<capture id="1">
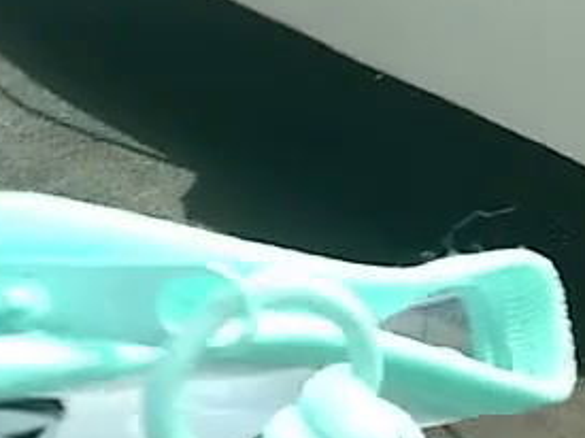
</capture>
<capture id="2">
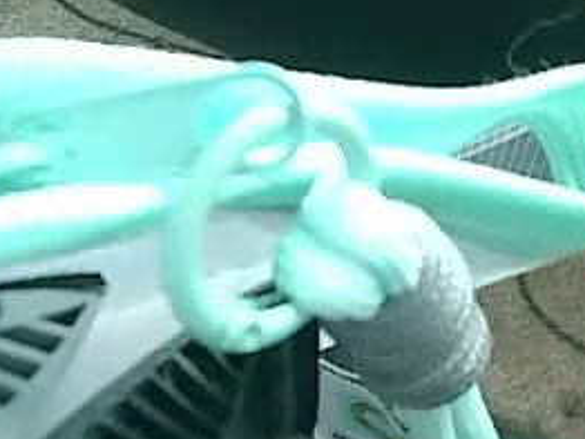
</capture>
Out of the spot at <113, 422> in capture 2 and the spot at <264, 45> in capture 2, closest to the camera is the spot at <113, 422> in capture 2.
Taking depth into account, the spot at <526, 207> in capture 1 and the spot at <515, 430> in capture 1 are 129 millimetres apart.
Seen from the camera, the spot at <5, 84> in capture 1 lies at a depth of 447 millimetres.
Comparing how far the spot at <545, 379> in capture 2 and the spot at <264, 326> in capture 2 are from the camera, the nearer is the spot at <264, 326> in capture 2.
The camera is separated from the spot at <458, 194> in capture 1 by 442 millimetres.
